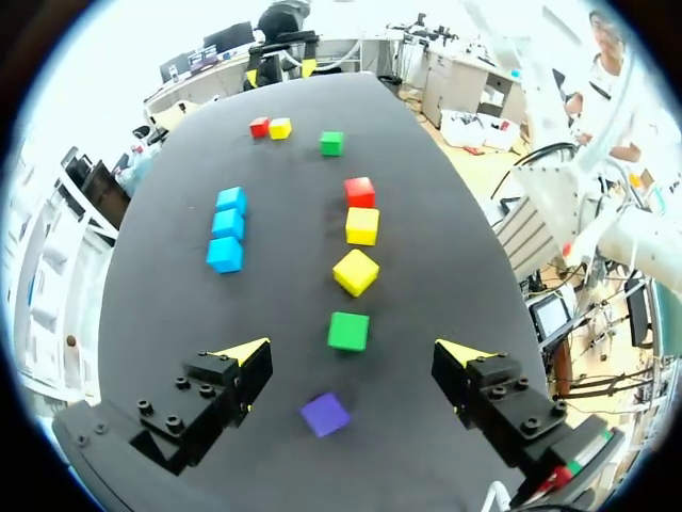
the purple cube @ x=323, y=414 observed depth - 152 mm.
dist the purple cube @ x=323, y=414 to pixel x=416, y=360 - 103 mm.
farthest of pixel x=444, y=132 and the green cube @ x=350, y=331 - Pixel x=444, y=132.
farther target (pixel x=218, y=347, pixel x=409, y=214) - Pixel x=409, y=214.
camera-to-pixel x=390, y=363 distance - 199 mm.
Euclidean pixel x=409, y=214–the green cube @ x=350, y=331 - 170 mm.
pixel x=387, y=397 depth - 183 mm.
